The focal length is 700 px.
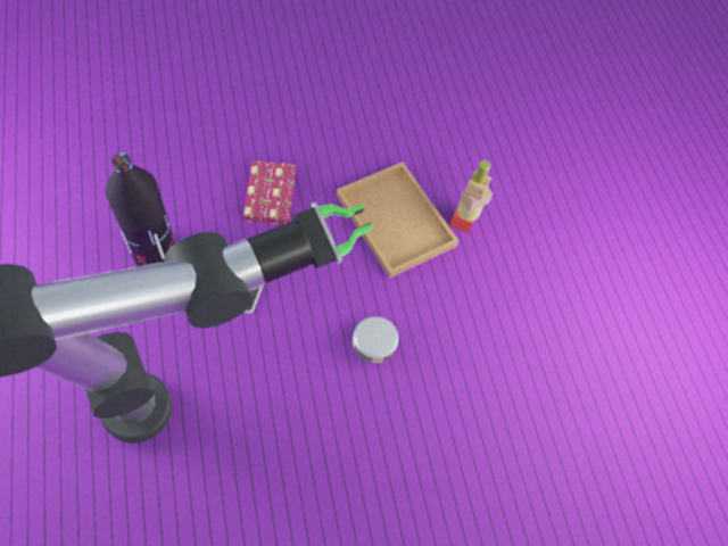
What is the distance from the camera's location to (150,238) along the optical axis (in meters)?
1.27

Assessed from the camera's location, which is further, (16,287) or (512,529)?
(512,529)

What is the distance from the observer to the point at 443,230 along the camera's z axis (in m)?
1.48

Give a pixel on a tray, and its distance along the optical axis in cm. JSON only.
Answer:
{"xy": [397, 218], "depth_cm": 148.5}

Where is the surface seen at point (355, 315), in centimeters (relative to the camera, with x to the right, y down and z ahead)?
(-1.7, 8.4, 137.4)

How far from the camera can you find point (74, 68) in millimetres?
1608

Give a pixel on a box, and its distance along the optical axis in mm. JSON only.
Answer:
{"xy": [270, 192], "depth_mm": 1466}

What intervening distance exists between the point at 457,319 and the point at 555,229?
319 millimetres

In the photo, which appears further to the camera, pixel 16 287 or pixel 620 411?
pixel 620 411

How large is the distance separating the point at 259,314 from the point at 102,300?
0.51 m

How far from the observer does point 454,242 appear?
1447 millimetres

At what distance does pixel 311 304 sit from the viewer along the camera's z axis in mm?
1378

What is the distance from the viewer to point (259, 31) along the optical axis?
5.617ft

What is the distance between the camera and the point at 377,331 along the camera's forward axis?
4.343 ft

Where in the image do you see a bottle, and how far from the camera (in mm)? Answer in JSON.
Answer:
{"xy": [139, 211], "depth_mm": 1187}

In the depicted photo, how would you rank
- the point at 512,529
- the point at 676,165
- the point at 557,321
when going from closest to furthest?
the point at 512,529, the point at 557,321, the point at 676,165

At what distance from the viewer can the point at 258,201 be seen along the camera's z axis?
1.45 metres

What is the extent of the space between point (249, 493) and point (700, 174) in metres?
1.22

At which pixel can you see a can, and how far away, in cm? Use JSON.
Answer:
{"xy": [375, 339], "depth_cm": 131.6}

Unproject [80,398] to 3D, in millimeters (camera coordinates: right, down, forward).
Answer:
(-512, 227, 1253)

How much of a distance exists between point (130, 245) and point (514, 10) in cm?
117.0
